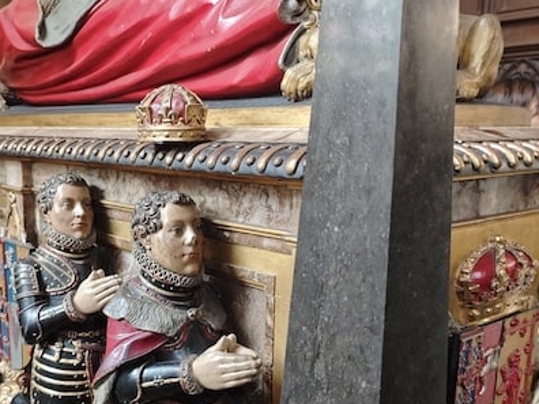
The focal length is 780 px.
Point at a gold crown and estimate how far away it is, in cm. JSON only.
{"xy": [496, 280], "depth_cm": 202.2}
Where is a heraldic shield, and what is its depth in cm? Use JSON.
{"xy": [489, 395], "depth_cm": 211.2}
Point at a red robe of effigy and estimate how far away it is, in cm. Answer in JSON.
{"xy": [154, 34], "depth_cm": 245.6}
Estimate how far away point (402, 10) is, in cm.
142.6
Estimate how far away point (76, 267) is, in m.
2.338
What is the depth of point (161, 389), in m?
1.922
